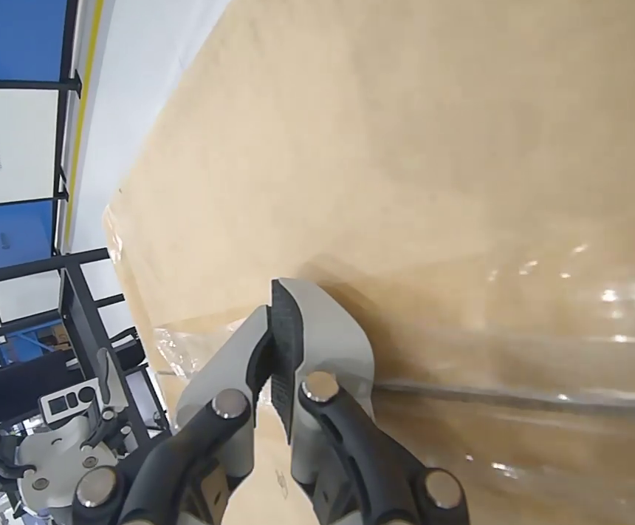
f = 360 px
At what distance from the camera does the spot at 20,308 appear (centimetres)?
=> around 300.7 cm
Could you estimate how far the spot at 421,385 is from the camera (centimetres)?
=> around 9.7 cm
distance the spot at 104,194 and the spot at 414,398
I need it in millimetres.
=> around 2634 mm
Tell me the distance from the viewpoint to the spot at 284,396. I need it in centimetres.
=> around 10.5 cm
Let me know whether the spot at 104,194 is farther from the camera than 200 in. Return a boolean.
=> false
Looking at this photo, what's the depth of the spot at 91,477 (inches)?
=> around 2.5 in
